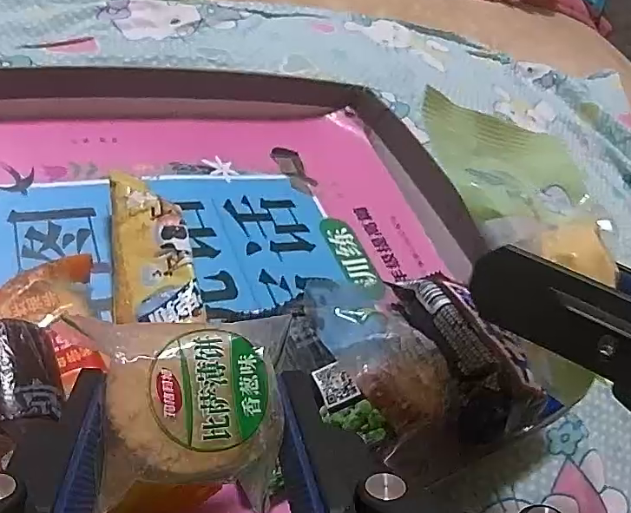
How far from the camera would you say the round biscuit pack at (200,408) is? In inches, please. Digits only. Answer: 4.0
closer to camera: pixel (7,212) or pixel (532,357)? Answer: pixel (532,357)
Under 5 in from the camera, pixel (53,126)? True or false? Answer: False
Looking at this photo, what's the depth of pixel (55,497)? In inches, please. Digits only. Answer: 2.7
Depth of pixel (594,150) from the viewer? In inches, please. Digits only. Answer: 20.1
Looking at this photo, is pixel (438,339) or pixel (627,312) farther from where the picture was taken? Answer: pixel (438,339)
